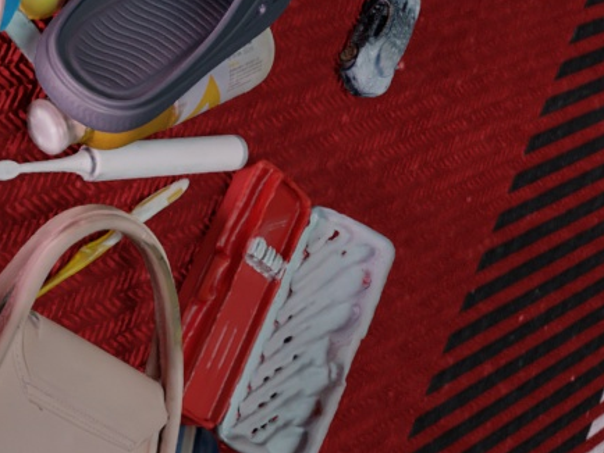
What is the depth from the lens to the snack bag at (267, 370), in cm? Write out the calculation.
Opposite edges: (273, 316), (253, 440)
True size parallel to the image plane ≈ 9.8 cm
Apparent size = √((273 − 253)² + (440 − 316)²) = 126 px
Focal length ≈ 1280 px
Distance = focal length × true size ÷ apparent size = 1280 × 9.8 ÷ 126 = 99.6 cm
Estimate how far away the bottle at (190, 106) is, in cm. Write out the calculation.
Opposite edges: (31, 135), (273, 63)
True size parallel to the image plane ≈ 16.9 cm
Apparent size = √((273 − 31)² + (135 − 63)²) = 252 px
Distance = focal length × true size ÷ apparent size = 1280 × 16.9 ÷ 252 = 85.8 cm
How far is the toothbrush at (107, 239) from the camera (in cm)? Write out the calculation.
Opposite edges: (39, 289), (187, 180)
True size parallel to the image plane ≈ 12.5 cm
Apparent size = √((187 − 39)² + (289 − 180)²) = 184 px
Distance = focal length × true size ÷ apparent size = 1280 × 12.5 ÷ 184 = 87.0 cm
